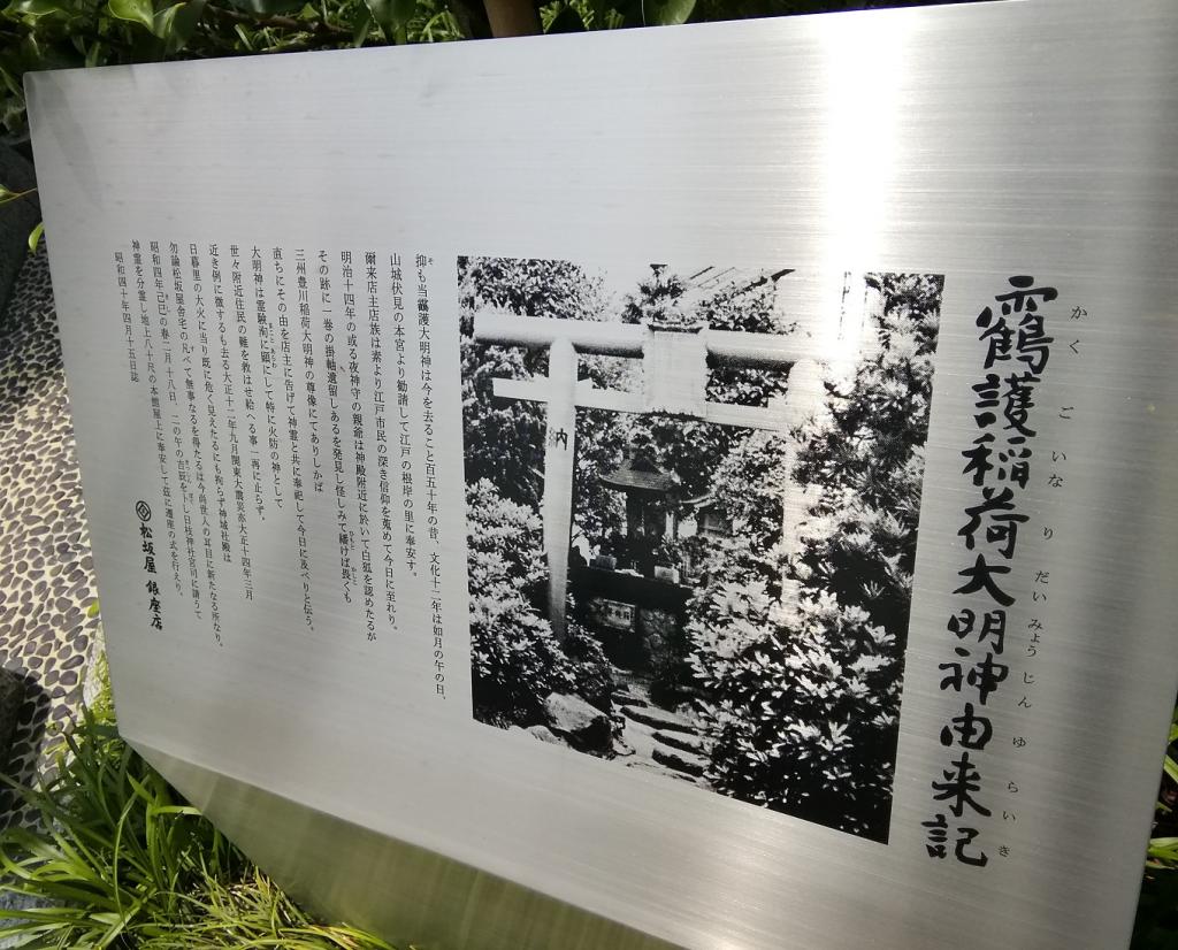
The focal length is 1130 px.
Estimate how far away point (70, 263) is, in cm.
65.0
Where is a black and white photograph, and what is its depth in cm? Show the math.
Pixel: (697, 520)
Opposite edges: (636, 266), (773, 807)
Size in the image = √((773 - 636)² + (807 - 266)²) = 558 px
True size ≈ 25.0 cm
Depth = focal length · true size / size in the image = 1130 · 25.0 / 558 = 50.6 cm
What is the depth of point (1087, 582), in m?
0.442
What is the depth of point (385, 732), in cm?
61.1
